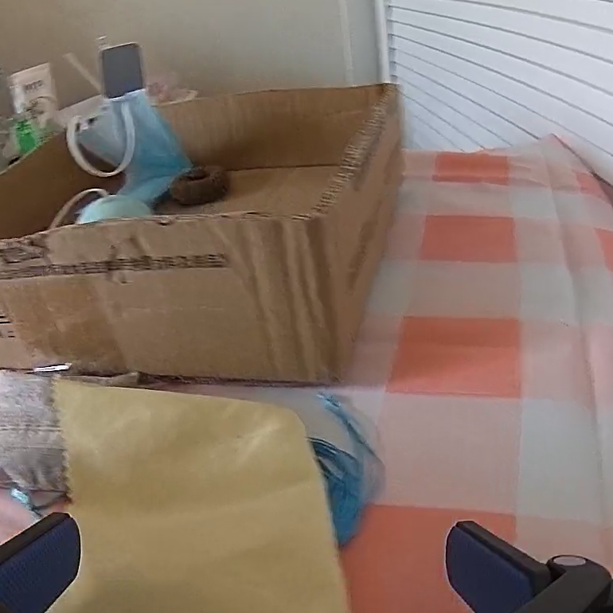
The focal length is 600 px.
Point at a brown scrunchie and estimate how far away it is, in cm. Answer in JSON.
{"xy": [198, 186], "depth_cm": 38.1}
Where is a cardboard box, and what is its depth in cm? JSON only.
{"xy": [251, 283], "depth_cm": 21.2}
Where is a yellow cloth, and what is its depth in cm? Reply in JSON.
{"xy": [212, 571], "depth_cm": 16.6}
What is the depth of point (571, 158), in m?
0.407
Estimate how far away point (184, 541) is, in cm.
17.5
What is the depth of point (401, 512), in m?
0.188
